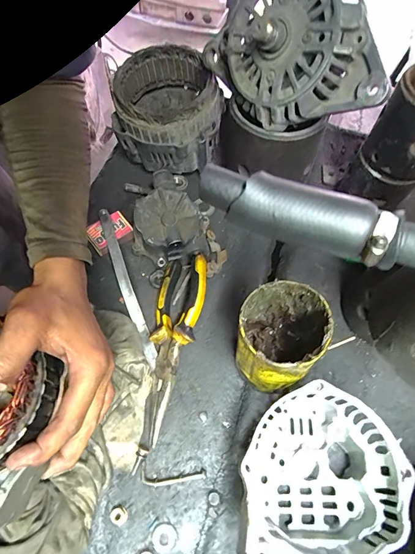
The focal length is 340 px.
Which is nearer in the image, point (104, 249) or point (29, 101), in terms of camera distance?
point (29, 101)

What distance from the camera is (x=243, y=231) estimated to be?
18.27 inches

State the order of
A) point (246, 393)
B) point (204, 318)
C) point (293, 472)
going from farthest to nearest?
point (204, 318) → point (246, 393) → point (293, 472)

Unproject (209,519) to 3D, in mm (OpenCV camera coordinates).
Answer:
(1, 218, 307)

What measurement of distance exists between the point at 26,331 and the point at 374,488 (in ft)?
0.994

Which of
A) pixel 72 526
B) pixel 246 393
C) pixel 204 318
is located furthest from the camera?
pixel 204 318

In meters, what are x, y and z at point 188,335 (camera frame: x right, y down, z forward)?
(-0.020, 0.060, 0.351)

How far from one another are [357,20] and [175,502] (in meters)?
0.443

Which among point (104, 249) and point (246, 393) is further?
point (104, 249)

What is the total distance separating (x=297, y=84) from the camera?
316 millimetres

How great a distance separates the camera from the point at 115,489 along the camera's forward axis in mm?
315

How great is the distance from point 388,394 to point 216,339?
0.191 metres

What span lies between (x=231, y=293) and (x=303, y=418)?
6.15 inches

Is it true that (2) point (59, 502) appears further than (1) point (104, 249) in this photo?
No

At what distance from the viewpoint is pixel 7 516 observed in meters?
0.244

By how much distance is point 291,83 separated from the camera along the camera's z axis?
0.319m

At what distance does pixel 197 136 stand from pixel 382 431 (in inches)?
14.62

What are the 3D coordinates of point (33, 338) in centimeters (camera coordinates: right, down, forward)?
(-12.3, 4.4, 24.2)

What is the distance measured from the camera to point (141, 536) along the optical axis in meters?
0.300

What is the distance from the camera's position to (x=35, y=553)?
0.865 ft

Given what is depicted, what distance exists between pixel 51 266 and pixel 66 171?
3.88 inches

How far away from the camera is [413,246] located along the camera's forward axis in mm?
161

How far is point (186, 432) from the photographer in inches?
13.41
